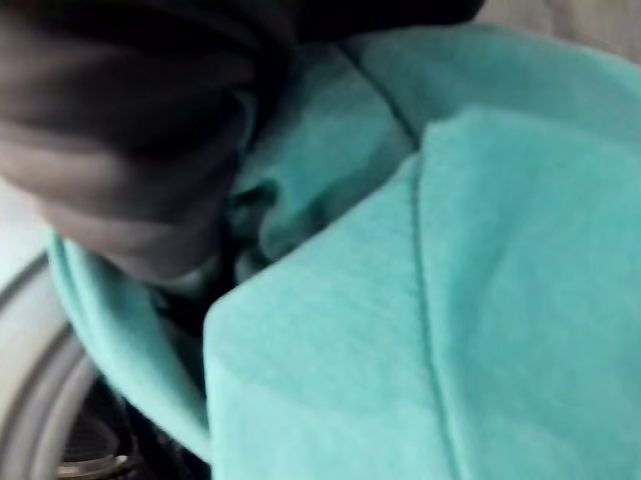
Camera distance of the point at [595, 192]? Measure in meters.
Relative to the camera, the point at [595, 192] sits at a depth of 0.059 m.
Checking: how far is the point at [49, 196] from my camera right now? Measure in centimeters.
Seen from the camera, the point at [49, 196] lies at a depth of 6.3 cm.
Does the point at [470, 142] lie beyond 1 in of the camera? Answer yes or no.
Yes
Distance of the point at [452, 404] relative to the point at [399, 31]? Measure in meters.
A straight line from the point at [399, 31] to the point at [452, 404] would be 0.086 m long.
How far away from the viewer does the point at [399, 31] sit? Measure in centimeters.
The point at [399, 31] is at a depth of 7.9 cm.
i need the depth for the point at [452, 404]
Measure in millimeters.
Seen from the camera, the point at [452, 404] lies at a depth of 51 mm.
